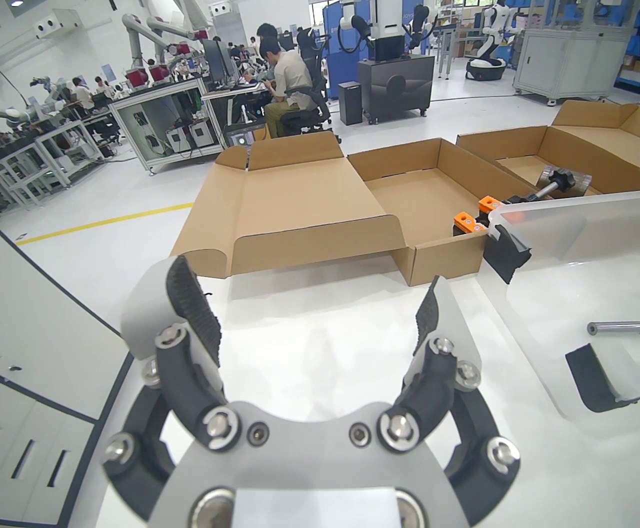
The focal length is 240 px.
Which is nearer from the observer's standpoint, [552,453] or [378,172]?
[552,453]

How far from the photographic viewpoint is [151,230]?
2.018 m

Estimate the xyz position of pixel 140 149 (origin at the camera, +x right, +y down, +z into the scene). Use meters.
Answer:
(-2.170, -1.514, 2.956)

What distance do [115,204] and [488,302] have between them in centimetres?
339.6

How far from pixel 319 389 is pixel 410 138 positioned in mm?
2989

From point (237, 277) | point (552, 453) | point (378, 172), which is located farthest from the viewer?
point (378, 172)

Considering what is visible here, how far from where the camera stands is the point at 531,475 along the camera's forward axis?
6.62 inches

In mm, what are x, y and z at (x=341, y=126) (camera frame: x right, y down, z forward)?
(441, -1913, 3211)

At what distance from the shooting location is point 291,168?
469 mm

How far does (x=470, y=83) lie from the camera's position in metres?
3.938

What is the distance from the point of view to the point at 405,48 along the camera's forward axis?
9.185 ft

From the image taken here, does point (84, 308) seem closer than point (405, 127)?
Yes

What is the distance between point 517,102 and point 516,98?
8.07 inches

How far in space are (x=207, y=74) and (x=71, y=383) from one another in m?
2.962

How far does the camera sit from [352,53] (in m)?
3.361

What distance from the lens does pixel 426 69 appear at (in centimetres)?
269.6

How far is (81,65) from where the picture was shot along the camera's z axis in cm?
469.8

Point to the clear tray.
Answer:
[575, 234]
